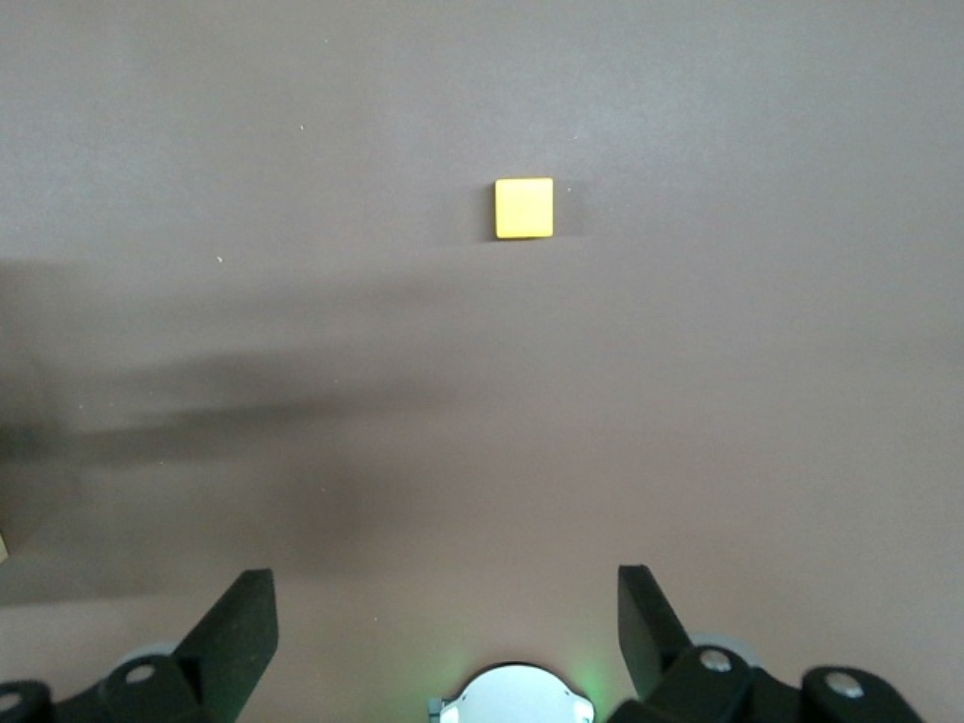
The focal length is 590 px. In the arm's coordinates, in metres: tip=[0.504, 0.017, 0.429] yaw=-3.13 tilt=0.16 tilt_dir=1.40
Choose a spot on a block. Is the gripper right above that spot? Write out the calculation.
Block: at (523, 208)
Where the gripper would land: (482, 307)
Offset right in the image ≈ 0.038 m
Offset up in the image ≈ 0.096 m
Image right, in the arm's axes = (cos(yaw), sin(yaw)) = (cos(-3.13), sin(-3.13)) = (-1.000, -0.012)
Image up, in the arm's axes = (-sin(yaw), cos(yaw)) = (0.012, -1.000)
Move = offset right × image right + offset up × image up = 0.038 × (-1.000, -0.012) + 0.096 × (0.012, -1.000) = (-0.037, -0.096) m
Goal = tip + move = (0.504, 0.017) + (-0.037, -0.096) = (0.467, -0.079) m
Length of the move = √((-0.037)² + (-0.096)²) = 0.103 m
Lined up (within 0.02 m)? 0.103 ≥ 0.02, so no
